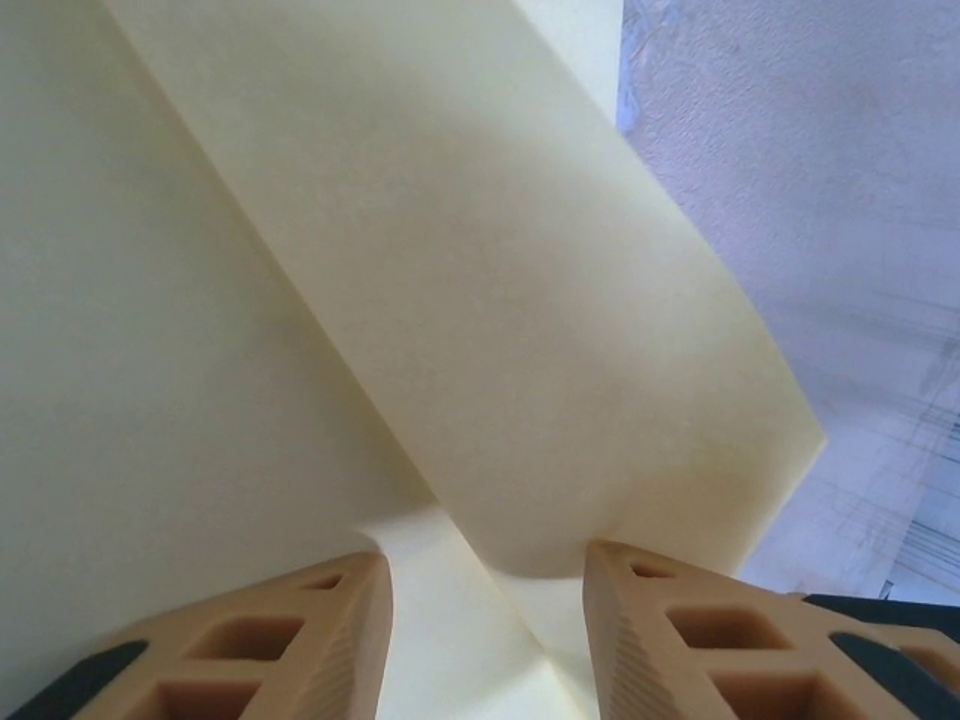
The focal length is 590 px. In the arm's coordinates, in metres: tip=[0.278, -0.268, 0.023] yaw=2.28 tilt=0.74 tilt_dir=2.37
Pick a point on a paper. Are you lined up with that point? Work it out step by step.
Paper: at (564, 360)
Spot straight below the gripper: (441, 539)
Offset right in the picture ≈ 0.021 m
Offset up in the picture ≈ 0.031 m
Picture right, in the arm's axes = (cos(yaw), sin(yaw)) = (cos(2.28), sin(2.28)) = (-0.651, 0.759)
Picture up, in the arm's axes = (-sin(yaw), cos(yaw)) = (-0.759, -0.651)
Move = offset right · picture right + offset up · picture up = 0.021 · (-0.651, 0.759) + 0.031 · (-0.759, -0.651) = (-0.037, -0.004) m
Target = tip + move = (0.278, -0.268) + (-0.037, -0.004) = (0.241, -0.272) m
Length of the move = √((-0.037)² + (-0.004)²) = 0.037 m
Lined up (within 0.02 m)? 0.037 ≥ 0.02, so no
